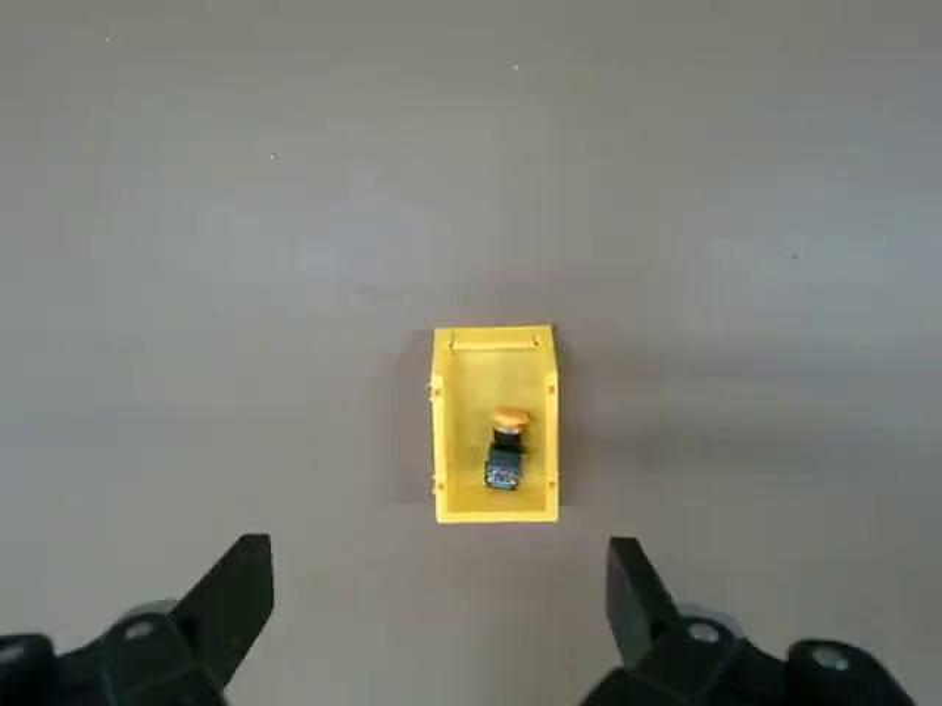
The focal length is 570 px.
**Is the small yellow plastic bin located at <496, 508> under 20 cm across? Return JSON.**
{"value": true}

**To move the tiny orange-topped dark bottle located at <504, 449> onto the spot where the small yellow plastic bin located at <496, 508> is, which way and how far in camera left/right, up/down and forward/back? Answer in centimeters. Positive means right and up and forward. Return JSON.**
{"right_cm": -0.9, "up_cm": -5.3, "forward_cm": -2.8}

